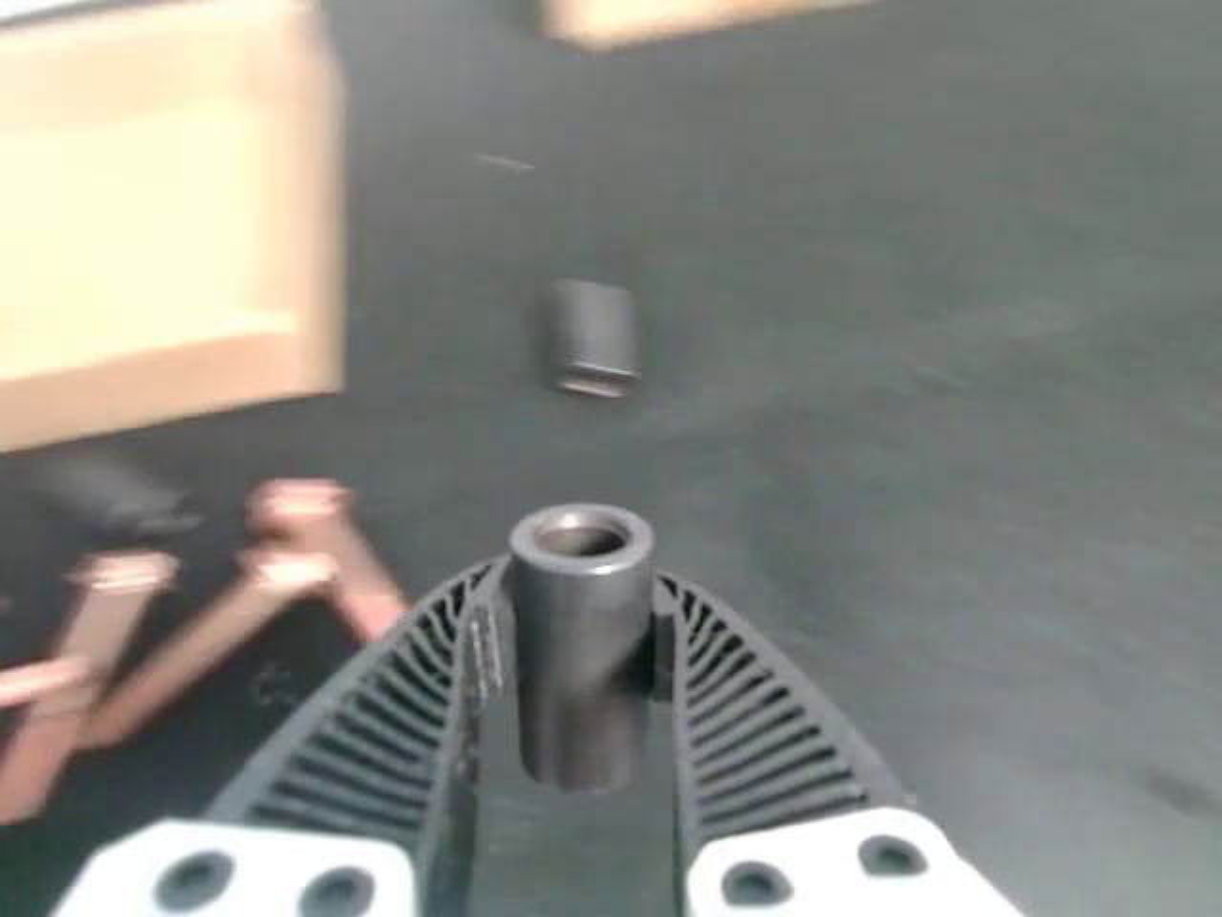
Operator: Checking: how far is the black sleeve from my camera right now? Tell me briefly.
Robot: The black sleeve has a depth from the camera of 4.7 in.
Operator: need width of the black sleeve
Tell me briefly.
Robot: The estimated width of the black sleeve is 0.7 in.
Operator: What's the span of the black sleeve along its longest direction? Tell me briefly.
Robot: The real-world length of the black sleeve comes to approximately 1.6 in.
